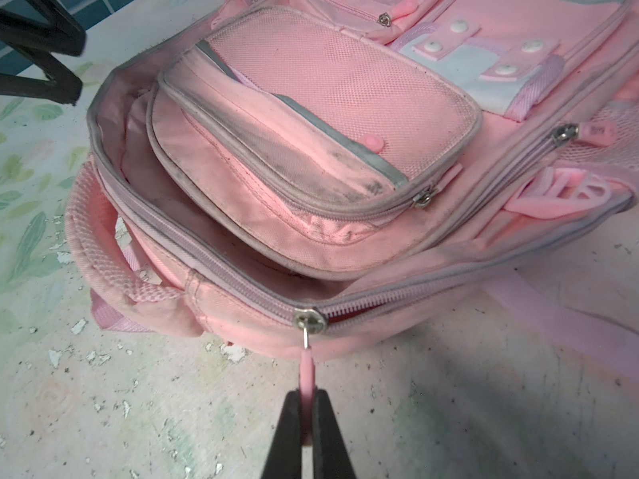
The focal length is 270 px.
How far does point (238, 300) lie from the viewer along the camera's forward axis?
106 mm

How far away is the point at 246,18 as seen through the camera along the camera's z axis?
8.95 inches

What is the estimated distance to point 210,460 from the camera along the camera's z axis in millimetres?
158

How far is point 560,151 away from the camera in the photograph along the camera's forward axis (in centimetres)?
15.6

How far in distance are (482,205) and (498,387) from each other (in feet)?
0.342

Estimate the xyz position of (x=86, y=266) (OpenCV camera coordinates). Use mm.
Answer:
(-109, 12, 119)

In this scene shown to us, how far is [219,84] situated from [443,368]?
230 millimetres

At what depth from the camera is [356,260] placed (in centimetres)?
13.1

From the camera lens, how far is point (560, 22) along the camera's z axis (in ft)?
0.688

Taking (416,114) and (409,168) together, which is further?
(416,114)

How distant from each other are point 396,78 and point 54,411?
1.054ft

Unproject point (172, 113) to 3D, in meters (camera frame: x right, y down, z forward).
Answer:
(-0.098, -0.077, 0.176)

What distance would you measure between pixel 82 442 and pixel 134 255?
0.141m

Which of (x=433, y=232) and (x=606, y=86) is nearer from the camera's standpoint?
(x=433, y=232)

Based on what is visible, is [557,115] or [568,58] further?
[568,58]

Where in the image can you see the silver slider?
(309,321)

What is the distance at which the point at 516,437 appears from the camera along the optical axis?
0.503 feet

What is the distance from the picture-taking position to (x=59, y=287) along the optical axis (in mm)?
218
